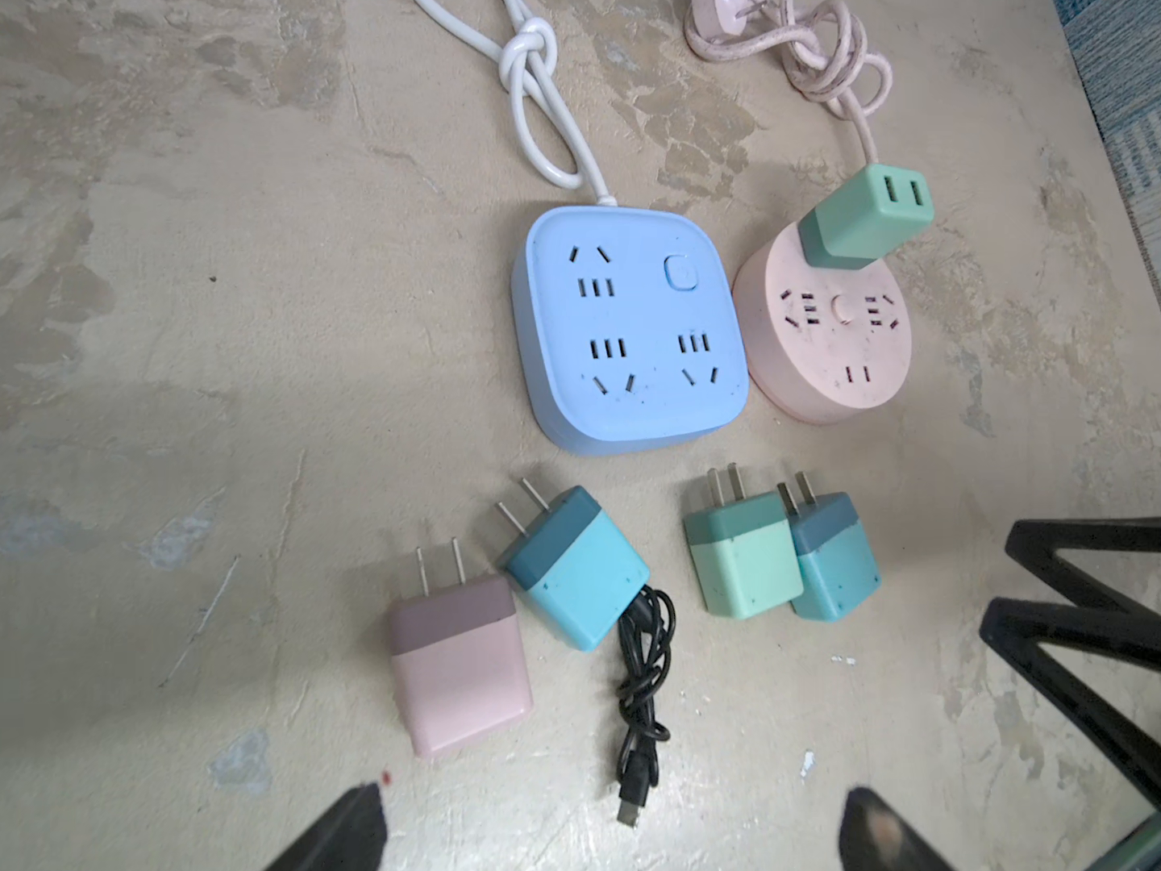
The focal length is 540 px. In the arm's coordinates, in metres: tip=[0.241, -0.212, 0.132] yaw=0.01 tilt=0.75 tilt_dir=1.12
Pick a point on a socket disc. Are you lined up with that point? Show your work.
Socket disc: pixel (833, 358)
Going straight down, the gripper lands at: (494, 666)
Offset right in the picture ≈ 0.165 m
Offset up in the picture ≈ 0.126 m
Picture right, in the arm's axes = (cos(yaw), sin(yaw)) = (cos(0.01), sin(0.01)) = (1.000, 0.010)
Picture up, in the arm's axes = (-sin(yaw), cos(yaw)) = (-0.010, 1.000)
Move = offset right × picture right + offset up × picture up = 0.165 × (1.000, 0.010) + 0.126 × (-0.010, 1.000) = (0.164, 0.128) m
Target = tip + move = (0.241, -0.212) + (0.164, 0.128) = (0.405, -0.084) m
Distance to move = √(0.164² + 0.128²) = 0.208 m
Lined up (within 0.02 m)? 0.208 ≥ 0.02, so no
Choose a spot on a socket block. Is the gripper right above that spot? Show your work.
Socket block: pixel (627, 331)
Going straight down, the gripper lands at: (494, 666)
Offset right in the picture ≈ 0.050 m
Offset up in the picture ≈ 0.121 m
Picture right, in the arm's axes = (cos(yaw), sin(yaw)) = (cos(0.01), sin(0.01)) = (1.000, 0.010)
Picture up, in the arm's axes = (-sin(yaw), cos(yaw)) = (-0.010, 1.000)
Move = offset right × picture right + offset up × picture up = 0.050 × (1.000, 0.010) + 0.121 × (-0.010, 1.000) = (0.049, 0.121) m
Target = tip + move = (0.241, -0.212) + (0.049, 0.121) = (0.290, -0.091) m
Distance to move = √(0.049² + 0.121²) = 0.131 m
Lined up (within 0.02 m)? 0.131 ≥ 0.02, so no
